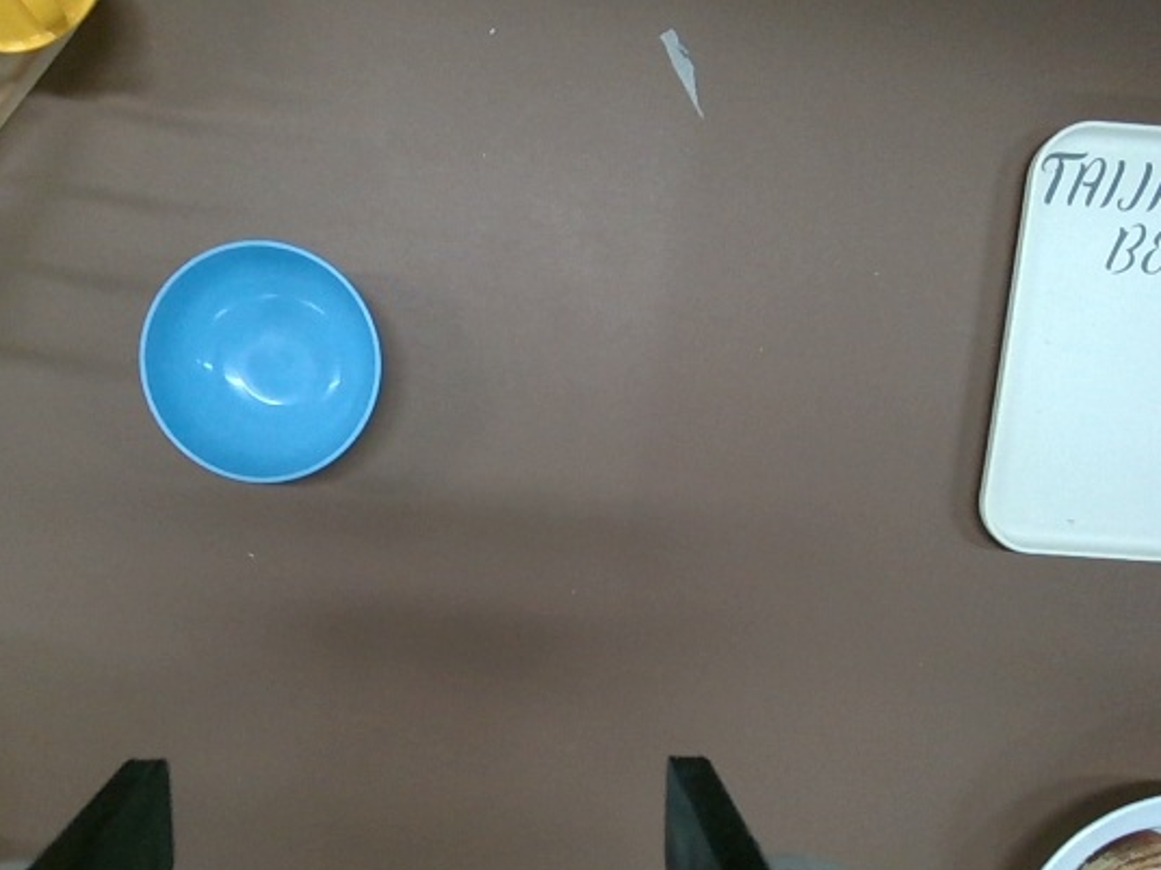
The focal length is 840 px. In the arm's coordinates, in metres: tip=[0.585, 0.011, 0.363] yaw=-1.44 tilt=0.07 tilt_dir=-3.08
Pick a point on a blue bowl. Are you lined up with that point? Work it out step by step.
Blue bowl: at (258, 338)
Spot straight below the gripper: (461, 463)
Error right in the image ≈ -0.119 m
Error up in the image ≈ 0.081 m
Image right, in the arm's axes = (cos(yaw), sin(yaw)) = (cos(-1.44), sin(-1.44)) = (0.130, -0.991)
Image up, in the arm's axes = (-sin(yaw), cos(yaw)) = (0.991, 0.130)
Move = error right × image right + error up × image up = -0.119 × (0.130, -0.991) + 0.081 × (0.991, 0.130) = (0.065, 0.128) m
Target = tip + move = (0.585, 0.011) + (0.065, 0.128) = (0.650, 0.139) m
Distance to move = √(0.065² + 0.128²) = 0.144 m
Lined up (within 0.02 m)? 0.144 ≥ 0.02, so no
